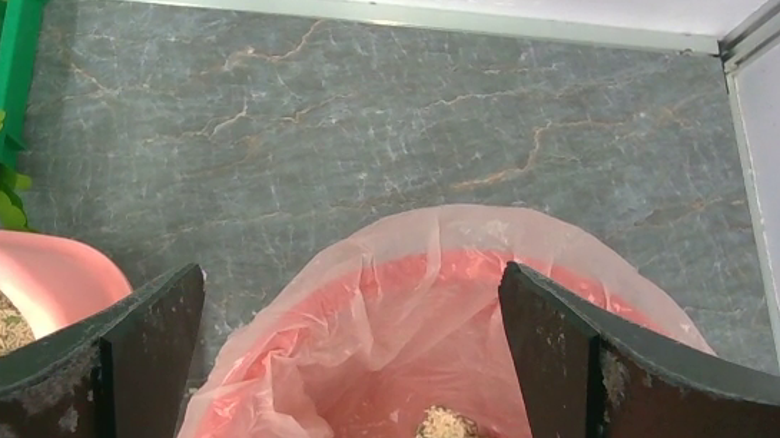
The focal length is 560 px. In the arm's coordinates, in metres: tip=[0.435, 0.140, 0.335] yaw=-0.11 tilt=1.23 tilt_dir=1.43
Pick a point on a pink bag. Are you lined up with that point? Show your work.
Pink bag: pixel (385, 329)
Going straight down, the gripper lands at: (331, 327)
Error right in the image ≈ 0.028 m
Error up in the image ≈ 0.004 m
Image right, in the arm's axes = (cos(yaw), sin(yaw)) = (cos(-0.11), sin(-0.11)) = (0.994, -0.110)
Image up, in the arm's axes = (-sin(yaw), cos(yaw)) = (0.110, 0.994)
Move = error right · image right + error up · image up = 0.028 · (0.994, -0.110) + 0.004 · (0.110, 0.994) = (0.028, 0.001) m
New position = tip + move = (0.435, 0.140) + (0.028, 0.001) = (0.463, 0.141) m
Distance to move = √(0.028² + 0.001²) = 0.028 m
Lined up (within 0.02 m)? 0.028 ≥ 0.02, so no
